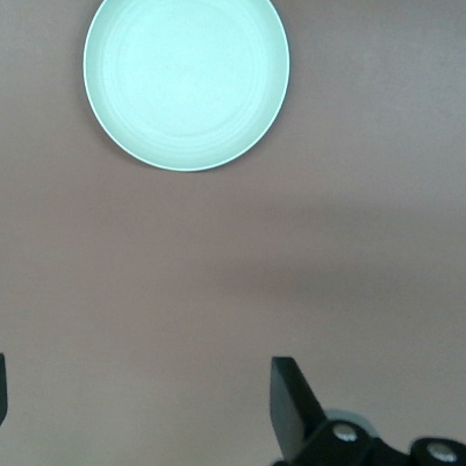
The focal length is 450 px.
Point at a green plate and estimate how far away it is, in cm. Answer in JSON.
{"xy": [186, 49], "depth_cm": 50.5}
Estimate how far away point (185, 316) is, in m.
0.585
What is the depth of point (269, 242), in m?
0.562
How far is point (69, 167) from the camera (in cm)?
53.9
